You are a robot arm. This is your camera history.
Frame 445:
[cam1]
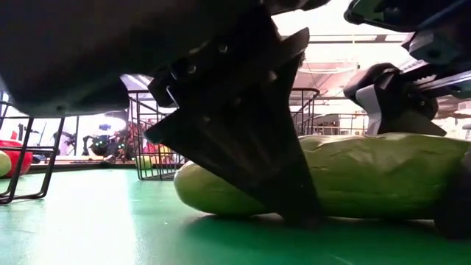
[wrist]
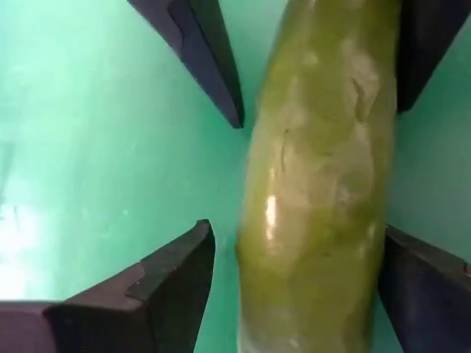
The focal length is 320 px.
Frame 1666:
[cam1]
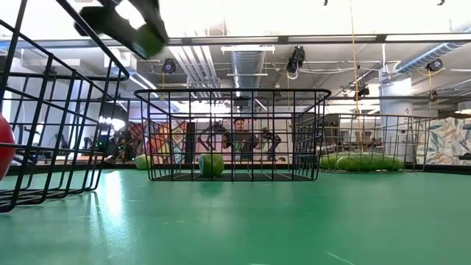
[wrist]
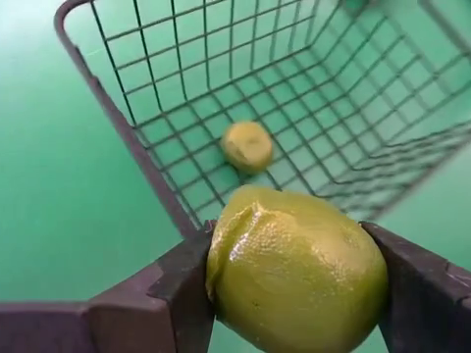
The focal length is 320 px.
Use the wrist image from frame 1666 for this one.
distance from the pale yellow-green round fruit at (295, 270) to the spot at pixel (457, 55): 510 millimeters
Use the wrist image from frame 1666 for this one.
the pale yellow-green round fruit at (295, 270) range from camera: 74 millimeters
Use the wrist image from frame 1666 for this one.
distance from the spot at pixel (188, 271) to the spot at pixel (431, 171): 217 millimeters
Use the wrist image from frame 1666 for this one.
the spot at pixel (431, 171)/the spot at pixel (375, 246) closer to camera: The spot at pixel (375, 246)
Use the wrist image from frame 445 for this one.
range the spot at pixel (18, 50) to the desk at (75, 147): 70 millimeters
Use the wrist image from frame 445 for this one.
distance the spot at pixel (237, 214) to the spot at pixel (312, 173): 44 millimeters
